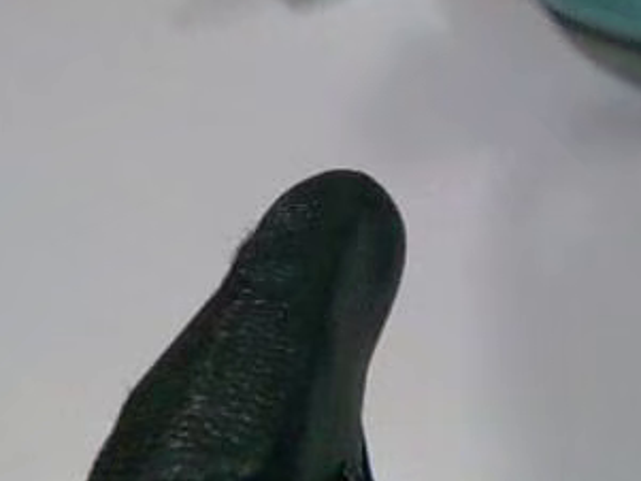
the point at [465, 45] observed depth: 32.0cm
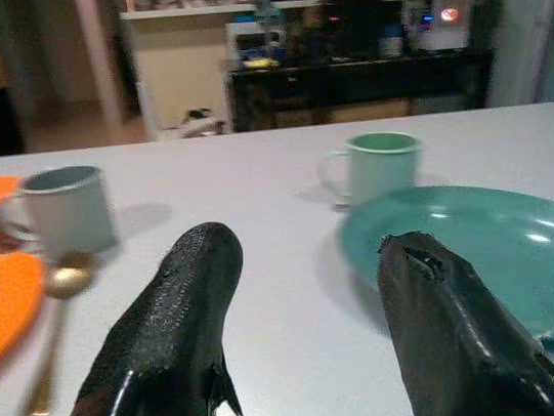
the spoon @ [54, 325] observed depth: 31.9cm
